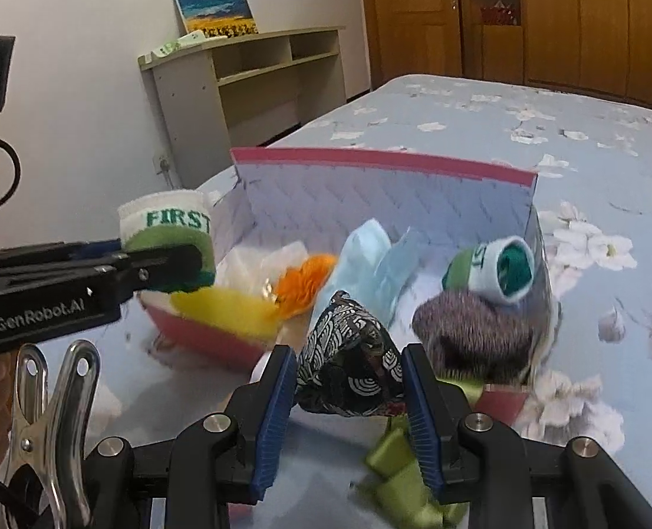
Q1. How much distance lies between the orange scrap at column 302, row 278 and the light blue cloth at column 374, row 261, point to point?
A1. ~52 millimetres

Q2. How far do you reckon the spot at column 291, row 188 is from the spot at column 625, row 65?
A2. ~2806 millimetres

Q3. Need depth of the light blue cloth at column 374, row 261 from the camera.
A3. ~247 millimetres

Q4. What distance separates the orange scrap at column 302, row 278 from the camera?
A4. ~229 millimetres

Q5. please estimate depth for the spot at column 366, row 406
A5. ~110 millimetres

Q6. I need to know: is the spot at column 625, row 65 over 3100 millimetres from the camera?
A6. no

